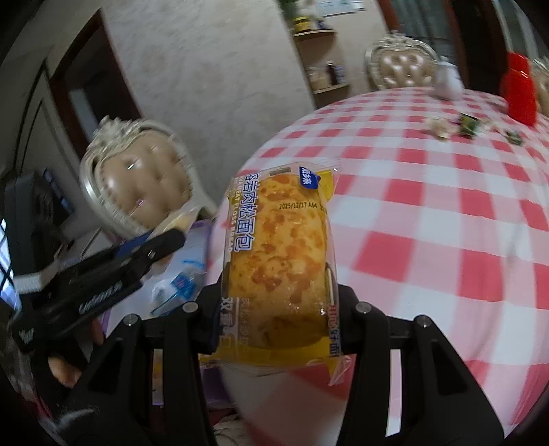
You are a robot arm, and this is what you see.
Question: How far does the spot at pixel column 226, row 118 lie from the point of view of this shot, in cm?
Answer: Depth: 102.4 cm.

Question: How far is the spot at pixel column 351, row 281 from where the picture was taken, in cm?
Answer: Depth: 17.3 cm.

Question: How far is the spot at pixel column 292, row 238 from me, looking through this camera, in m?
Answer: 0.093 m, roughly.

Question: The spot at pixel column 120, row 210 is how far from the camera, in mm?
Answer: Close to 496 mm.

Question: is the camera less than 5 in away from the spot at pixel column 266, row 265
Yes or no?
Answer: Yes.

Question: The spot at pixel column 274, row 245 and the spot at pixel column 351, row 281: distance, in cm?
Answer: The distance is about 11.6 cm.

